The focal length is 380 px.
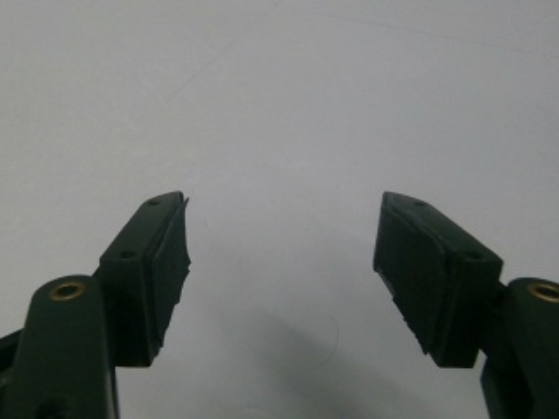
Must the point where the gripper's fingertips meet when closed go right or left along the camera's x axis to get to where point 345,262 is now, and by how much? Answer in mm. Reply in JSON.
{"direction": "right", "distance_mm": 25}

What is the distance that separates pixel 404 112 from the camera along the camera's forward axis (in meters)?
0.211

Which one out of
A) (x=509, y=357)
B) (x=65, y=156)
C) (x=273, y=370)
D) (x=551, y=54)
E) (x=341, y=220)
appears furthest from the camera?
(x=551, y=54)

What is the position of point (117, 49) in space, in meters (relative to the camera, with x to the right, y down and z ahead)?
(-0.115, -0.114, 0.261)

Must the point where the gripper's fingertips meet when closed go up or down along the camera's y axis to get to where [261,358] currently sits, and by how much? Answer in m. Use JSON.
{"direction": "down", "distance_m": 0.045}

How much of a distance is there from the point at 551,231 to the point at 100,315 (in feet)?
0.562

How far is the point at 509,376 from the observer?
0.067 m

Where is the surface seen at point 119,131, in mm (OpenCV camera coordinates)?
(-89, -43, 204)

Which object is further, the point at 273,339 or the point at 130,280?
the point at 273,339

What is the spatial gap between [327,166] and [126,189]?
0.097 meters

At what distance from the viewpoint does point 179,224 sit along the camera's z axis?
0.300 ft

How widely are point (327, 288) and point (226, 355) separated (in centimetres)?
4.5

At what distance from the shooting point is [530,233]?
16.0 cm

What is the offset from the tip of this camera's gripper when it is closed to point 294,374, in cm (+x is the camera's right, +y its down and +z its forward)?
(0.5, 4.9, 1.5)

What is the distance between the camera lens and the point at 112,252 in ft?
0.233

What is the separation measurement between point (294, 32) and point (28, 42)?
20.2cm

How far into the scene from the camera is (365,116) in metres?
0.210

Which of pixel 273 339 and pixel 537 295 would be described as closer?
pixel 537 295

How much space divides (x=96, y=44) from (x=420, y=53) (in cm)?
22.5

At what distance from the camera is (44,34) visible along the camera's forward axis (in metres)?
0.283

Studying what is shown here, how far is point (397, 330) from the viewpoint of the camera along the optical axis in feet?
0.446

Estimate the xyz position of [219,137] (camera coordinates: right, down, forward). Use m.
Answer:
(-0.032, -0.038, 0.200)

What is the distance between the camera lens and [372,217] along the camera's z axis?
0.167 metres

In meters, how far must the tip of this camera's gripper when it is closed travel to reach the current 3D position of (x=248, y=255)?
0.047

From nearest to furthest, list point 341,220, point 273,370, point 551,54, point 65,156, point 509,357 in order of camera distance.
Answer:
point 509,357, point 273,370, point 341,220, point 65,156, point 551,54

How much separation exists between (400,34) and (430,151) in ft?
0.380

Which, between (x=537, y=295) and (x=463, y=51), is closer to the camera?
(x=537, y=295)
